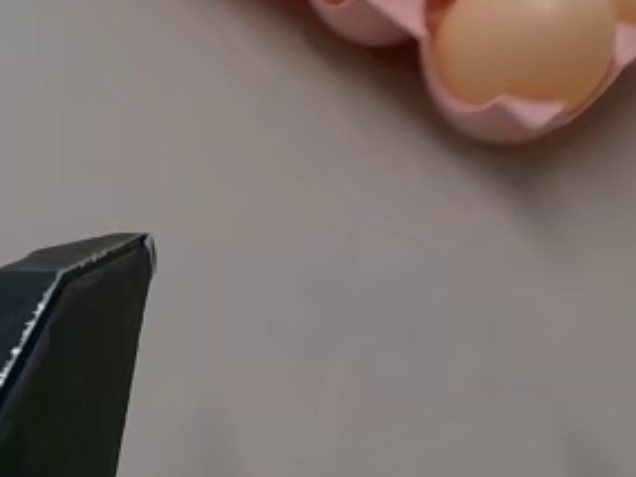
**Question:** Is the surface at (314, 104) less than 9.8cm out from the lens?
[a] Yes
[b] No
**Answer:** b

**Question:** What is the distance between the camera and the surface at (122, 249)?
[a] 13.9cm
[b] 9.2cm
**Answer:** b

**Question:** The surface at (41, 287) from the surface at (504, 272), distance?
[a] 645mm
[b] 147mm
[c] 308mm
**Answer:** b

